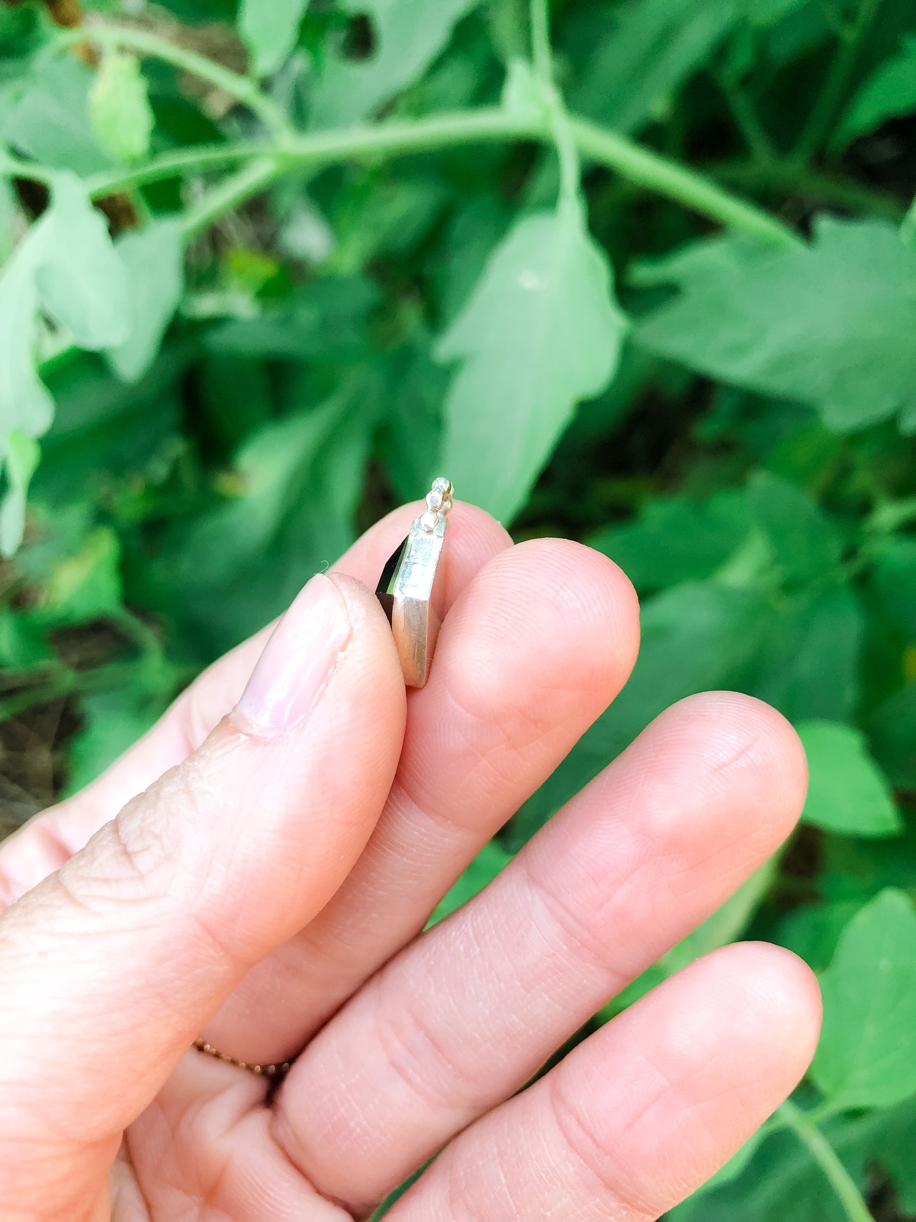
The green leaf at pixel (527, 356) is approximately 0.03 m in width.
